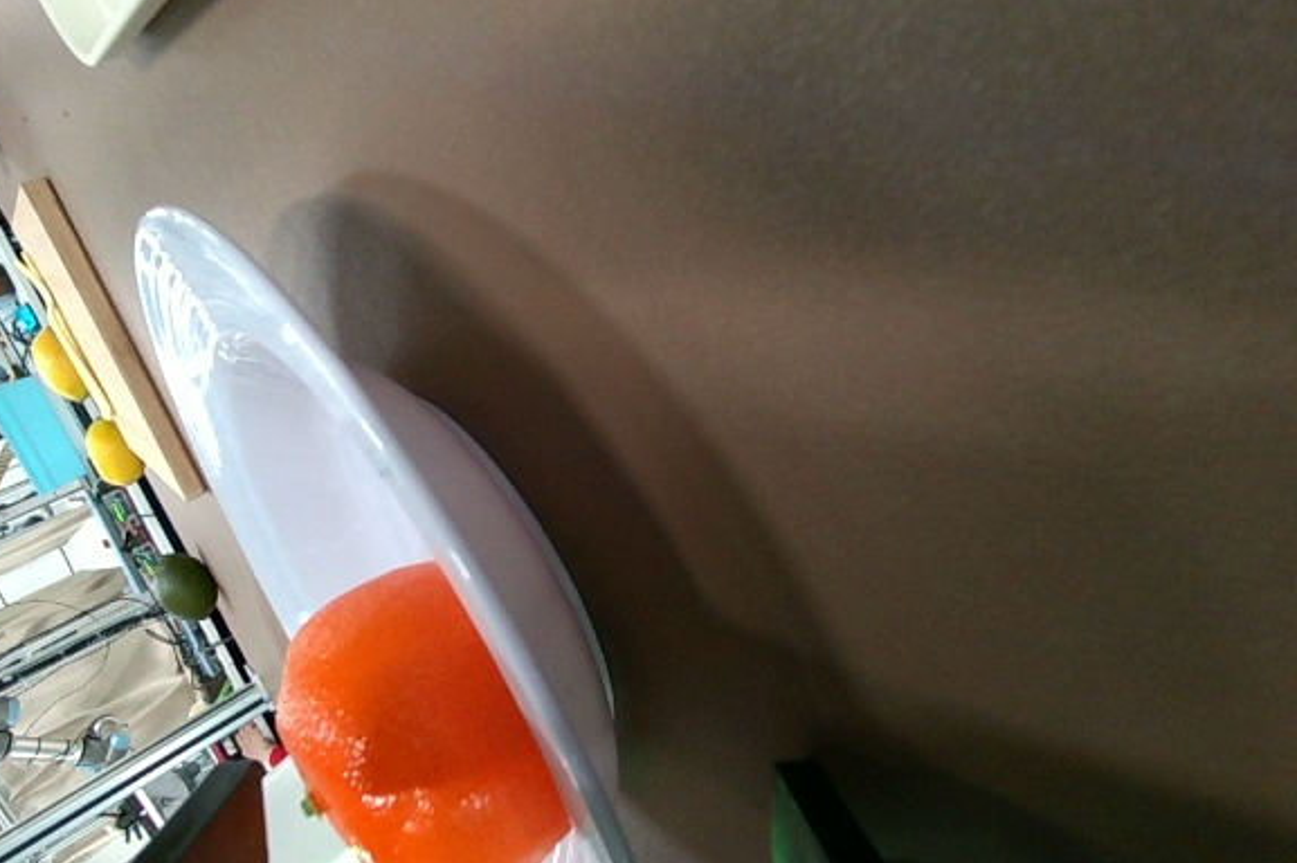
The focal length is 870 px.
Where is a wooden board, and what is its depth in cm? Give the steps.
Location: (50, 241)
Edges: (22, 188), (184, 497)
Size in pixels = √((184 - 22)² + (497 - 188)²) = 349 px
True size ≈ 23.4 cm
Depth = focal length × true size / size in pixels = 870 × 23.4 / 349 = 58.3 cm
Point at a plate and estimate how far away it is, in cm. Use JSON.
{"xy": [345, 482], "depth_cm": 24.9}
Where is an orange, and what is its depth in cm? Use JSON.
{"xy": [405, 731], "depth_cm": 16.6}
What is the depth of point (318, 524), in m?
0.27
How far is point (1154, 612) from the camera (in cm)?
8.0
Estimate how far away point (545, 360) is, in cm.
15.0
